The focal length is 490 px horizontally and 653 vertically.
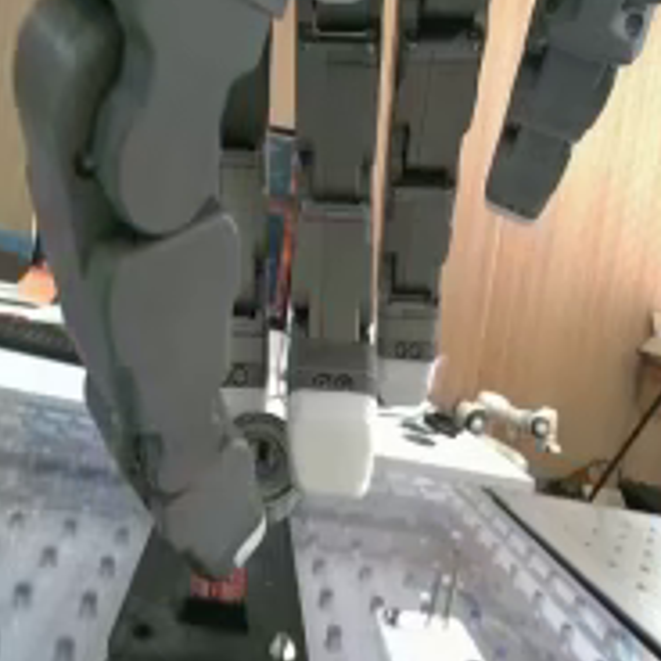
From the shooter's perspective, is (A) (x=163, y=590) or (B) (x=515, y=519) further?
(B) (x=515, y=519)

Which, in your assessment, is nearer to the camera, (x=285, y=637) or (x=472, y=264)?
(x=285, y=637)

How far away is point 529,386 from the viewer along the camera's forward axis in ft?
9.328

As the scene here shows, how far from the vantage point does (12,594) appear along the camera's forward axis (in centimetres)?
17.8

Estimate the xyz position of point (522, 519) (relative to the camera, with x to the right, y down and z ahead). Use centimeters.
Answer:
(14.5, 10.8, 37.7)

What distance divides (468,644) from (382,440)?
1.899ft

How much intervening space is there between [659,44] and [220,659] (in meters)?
3.529

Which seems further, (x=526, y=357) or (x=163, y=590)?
(x=526, y=357)

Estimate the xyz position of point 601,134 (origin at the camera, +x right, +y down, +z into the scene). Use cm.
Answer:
(152.4, -83.0, 282.0)

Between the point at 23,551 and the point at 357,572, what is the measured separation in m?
0.153

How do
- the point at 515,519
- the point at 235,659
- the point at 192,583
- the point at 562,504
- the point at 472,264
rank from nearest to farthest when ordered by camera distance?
the point at 235,659 → the point at 192,583 → the point at 515,519 → the point at 562,504 → the point at 472,264

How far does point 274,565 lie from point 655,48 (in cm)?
345.8

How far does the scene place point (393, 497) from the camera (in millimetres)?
356

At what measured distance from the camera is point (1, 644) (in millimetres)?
156

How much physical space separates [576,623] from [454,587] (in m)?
0.061

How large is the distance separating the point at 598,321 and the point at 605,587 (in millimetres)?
2944

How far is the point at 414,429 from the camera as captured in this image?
874 millimetres

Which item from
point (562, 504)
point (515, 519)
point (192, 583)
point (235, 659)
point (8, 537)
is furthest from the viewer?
point (562, 504)

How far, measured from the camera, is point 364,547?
10.80 inches

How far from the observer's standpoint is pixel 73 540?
0.217 m

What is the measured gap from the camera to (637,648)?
0.241 meters

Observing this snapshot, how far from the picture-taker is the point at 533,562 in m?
0.305

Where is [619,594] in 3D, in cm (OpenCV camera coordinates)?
(17.0, 11.8, 29.4)
